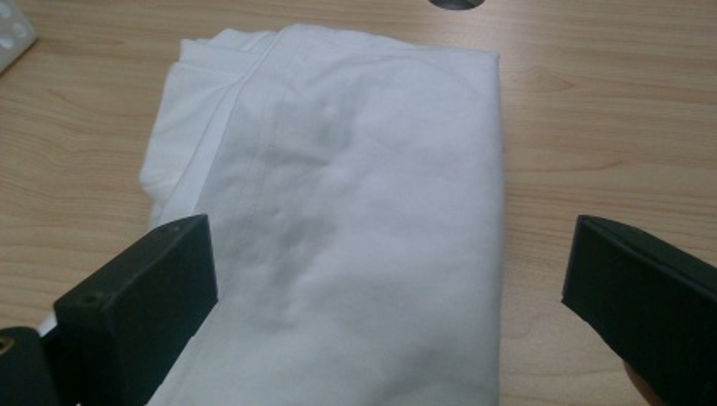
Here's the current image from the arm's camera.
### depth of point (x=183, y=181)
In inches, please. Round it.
Approximately 5 in.

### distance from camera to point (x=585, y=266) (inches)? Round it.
Approximately 3 in.

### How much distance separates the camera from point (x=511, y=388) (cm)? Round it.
Approximately 15 cm.

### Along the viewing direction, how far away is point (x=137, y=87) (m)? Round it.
Approximately 0.25 m.

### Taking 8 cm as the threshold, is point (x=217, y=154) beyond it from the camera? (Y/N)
Y.

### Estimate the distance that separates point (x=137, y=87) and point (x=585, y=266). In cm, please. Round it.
Approximately 28 cm.

